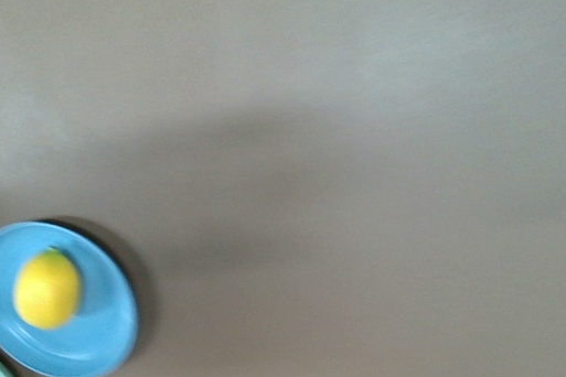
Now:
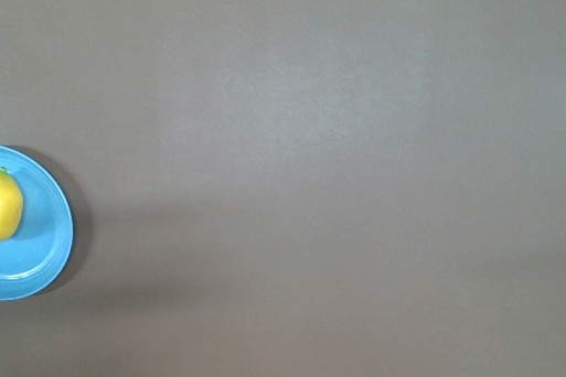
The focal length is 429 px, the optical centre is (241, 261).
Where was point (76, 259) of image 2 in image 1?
[146, 331]
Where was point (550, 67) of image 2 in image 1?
out of view
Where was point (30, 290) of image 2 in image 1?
[102, 369]
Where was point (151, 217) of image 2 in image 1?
[224, 283]
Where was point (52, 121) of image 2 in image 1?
[98, 184]
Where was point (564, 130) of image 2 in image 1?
out of view
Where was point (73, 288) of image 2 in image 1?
[147, 360]
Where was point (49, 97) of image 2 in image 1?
[90, 157]
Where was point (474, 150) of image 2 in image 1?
out of view
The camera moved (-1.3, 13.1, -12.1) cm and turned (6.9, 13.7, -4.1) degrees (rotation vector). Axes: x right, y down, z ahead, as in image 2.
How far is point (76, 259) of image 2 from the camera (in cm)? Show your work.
Same point in image 1: (146, 331)
Lens distortion: small
With the camera's turn undone = (146, 331) rotated by (-6.9, -13.7, 4.1) degrees = (18, 383)
Disparity in y = 383 - 259 = 124 px
Pixels from centre = 383 - 261 = 122 px
Depth = (focal length * move down - pixels from centre * move ahead) / disparity = (429 * 13.1 - 122 * (-12.1)) / 124 = (5619.9 - (-1476.2)) / 124 = 7096.1 / 124 = 57.2 cm
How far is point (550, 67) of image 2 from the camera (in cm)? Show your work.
Same point in image 1: out of view, so can't triangulate
Depth: about 53.8 cm
